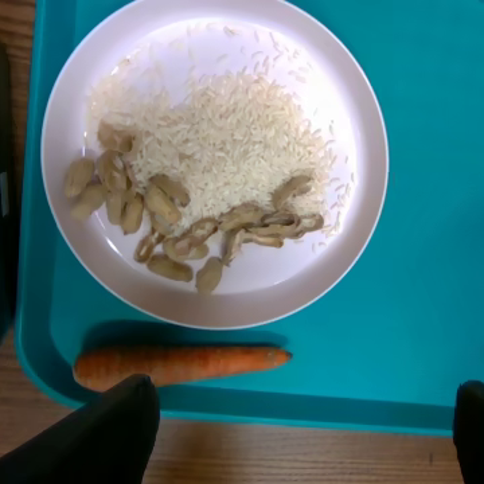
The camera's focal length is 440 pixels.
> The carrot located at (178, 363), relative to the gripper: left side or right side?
left
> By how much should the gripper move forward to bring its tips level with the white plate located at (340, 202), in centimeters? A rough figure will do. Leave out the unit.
18
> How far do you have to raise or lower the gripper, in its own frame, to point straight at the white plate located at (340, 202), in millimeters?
24 down
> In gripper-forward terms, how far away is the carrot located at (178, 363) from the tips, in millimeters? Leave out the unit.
135
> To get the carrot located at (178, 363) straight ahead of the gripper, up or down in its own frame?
down
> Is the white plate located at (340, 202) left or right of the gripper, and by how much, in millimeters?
21 to the right
